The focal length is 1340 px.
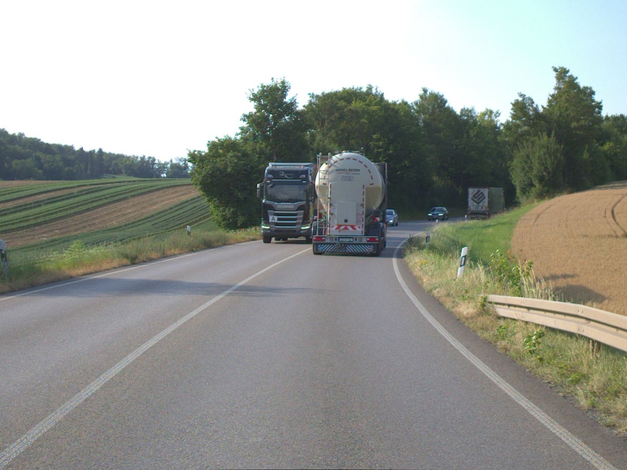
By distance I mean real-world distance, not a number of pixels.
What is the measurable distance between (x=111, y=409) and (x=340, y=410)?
179 cm

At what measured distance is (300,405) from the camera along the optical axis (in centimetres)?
1079

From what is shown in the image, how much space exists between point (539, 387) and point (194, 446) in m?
4.60

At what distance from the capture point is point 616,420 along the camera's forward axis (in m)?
10.4

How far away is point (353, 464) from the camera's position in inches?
331

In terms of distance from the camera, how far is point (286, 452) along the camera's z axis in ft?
28.9

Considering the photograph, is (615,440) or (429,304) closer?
(615,440)

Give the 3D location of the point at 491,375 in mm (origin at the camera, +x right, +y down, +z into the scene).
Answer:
(1749, 1378, 13234)

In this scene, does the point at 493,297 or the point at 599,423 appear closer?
the point at 599,423

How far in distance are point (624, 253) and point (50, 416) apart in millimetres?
58960

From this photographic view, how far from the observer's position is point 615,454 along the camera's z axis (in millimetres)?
8901

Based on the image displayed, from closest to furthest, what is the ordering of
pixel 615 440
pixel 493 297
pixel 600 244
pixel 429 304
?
1. pixel 615 440
2. pixel 493 297
3. pixel 429 304
4. pixel 600 244

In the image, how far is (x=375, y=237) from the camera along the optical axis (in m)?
48.4

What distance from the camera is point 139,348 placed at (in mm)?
15263

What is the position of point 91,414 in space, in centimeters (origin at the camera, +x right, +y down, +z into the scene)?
(-167, 135, 1010)

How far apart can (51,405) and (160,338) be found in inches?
224

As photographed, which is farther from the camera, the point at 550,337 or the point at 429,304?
the point at 429,304

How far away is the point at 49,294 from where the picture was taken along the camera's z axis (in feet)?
81.3

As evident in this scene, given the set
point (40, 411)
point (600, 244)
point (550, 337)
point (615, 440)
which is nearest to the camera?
point (615, 440)

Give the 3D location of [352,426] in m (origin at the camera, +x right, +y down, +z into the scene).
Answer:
(0.29, 1.39, 9.78)

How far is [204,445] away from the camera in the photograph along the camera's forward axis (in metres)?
8.86

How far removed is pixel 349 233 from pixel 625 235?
3242 cm

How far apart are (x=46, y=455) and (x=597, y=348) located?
739cm
